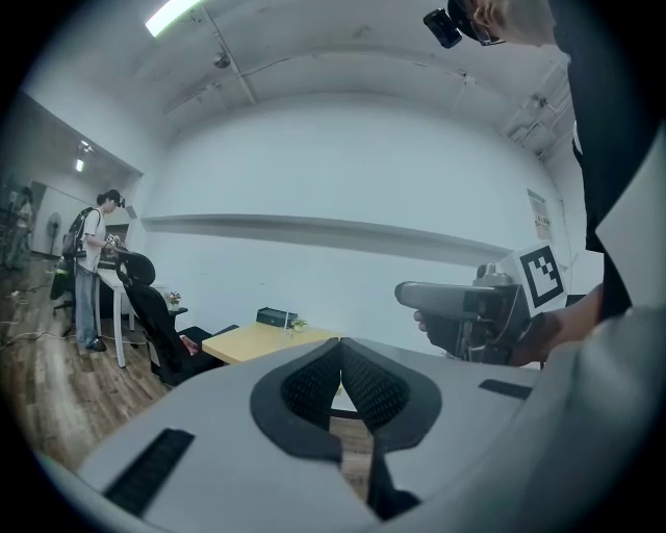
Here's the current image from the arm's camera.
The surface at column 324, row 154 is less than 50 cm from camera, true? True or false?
False.
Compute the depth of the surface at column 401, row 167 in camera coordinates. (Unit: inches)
It's about 40 in away.
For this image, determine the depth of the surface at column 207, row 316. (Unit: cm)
Maybe 113 cm.
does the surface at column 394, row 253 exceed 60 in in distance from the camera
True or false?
False.
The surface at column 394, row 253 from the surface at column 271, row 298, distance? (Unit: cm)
~99 cm
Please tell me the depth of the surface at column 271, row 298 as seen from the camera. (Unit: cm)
The depth is 113 cm.
